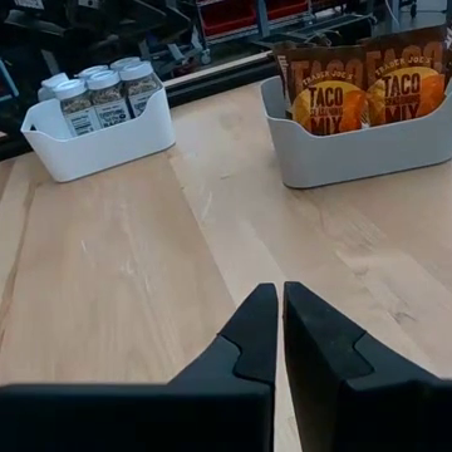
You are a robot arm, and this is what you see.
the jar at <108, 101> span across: 4.2 cm
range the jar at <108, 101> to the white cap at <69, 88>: 5.0 cm
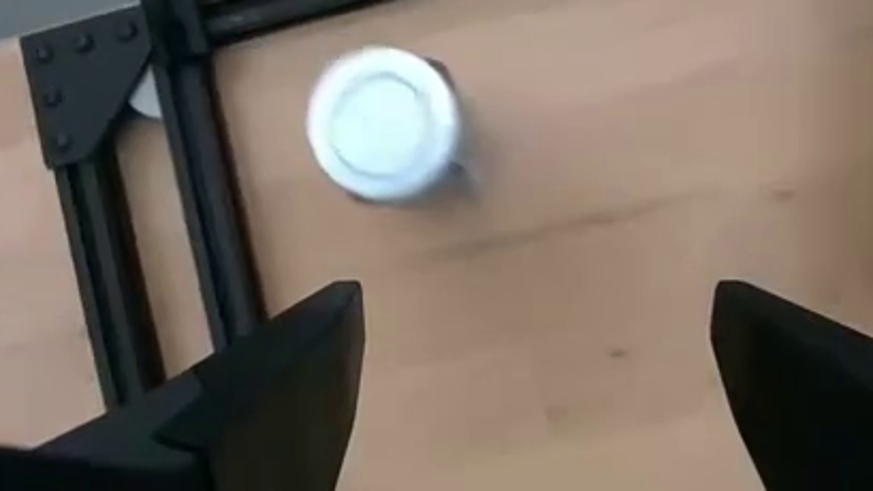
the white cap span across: 4.5 cm
